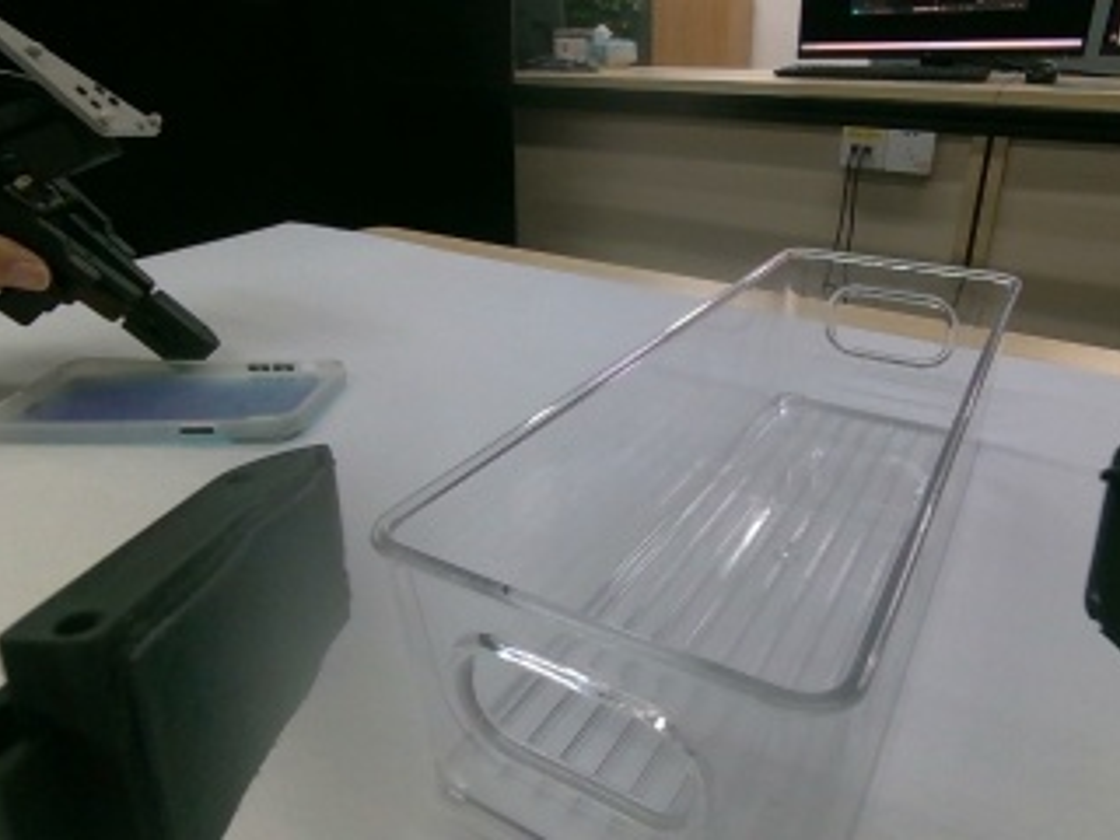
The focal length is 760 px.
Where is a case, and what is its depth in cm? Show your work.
Location: (169, 400)
Opposite edges: (5, 400), (334, 400)
Apparent size = 334 - 5 = 329 px
True size: about 15.8 cm
Distance from the camera = focal length * true size / apparent size = 760 * 15.8 / 329 = 36.5 cm
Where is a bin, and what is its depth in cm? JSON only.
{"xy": [729, 526], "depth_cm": 27.7}
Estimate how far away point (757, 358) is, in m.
0.33
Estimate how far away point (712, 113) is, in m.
1.19
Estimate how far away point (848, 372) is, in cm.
34.9
